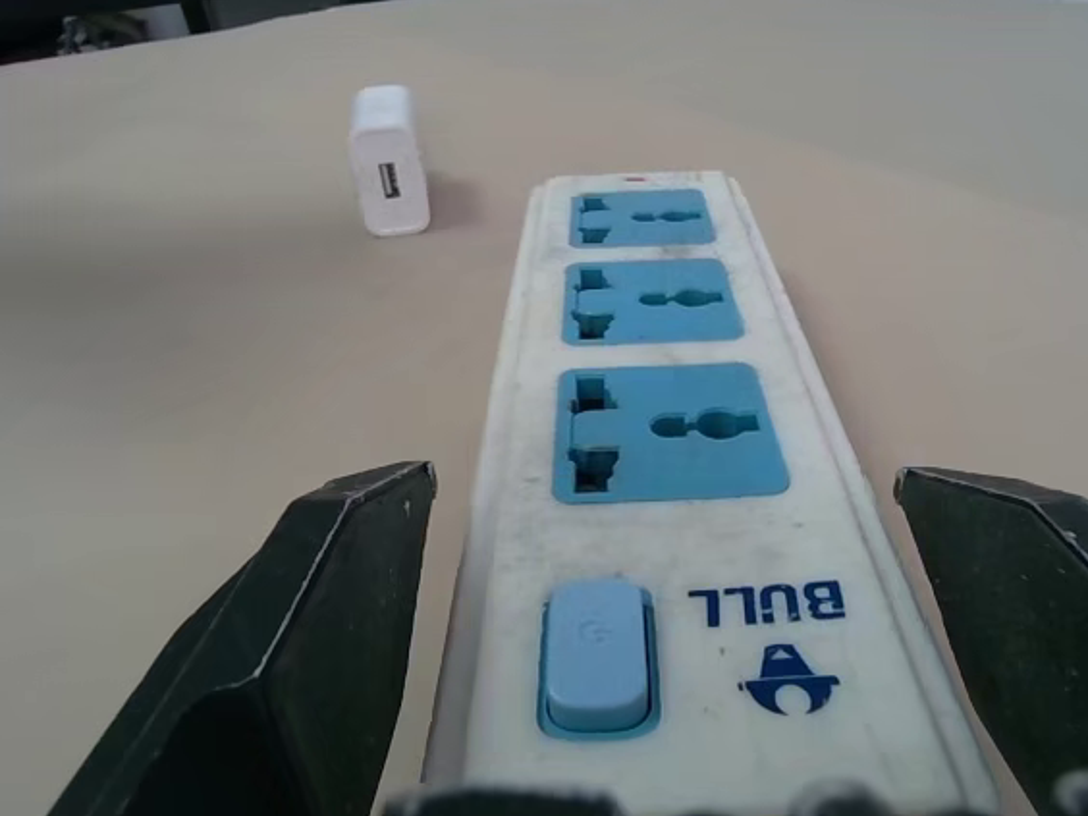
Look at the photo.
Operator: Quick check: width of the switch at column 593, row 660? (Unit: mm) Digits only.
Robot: 11
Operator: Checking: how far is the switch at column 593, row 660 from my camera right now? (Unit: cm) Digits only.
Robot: 7.9
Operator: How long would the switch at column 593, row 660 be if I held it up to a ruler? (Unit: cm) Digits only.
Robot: 1.7
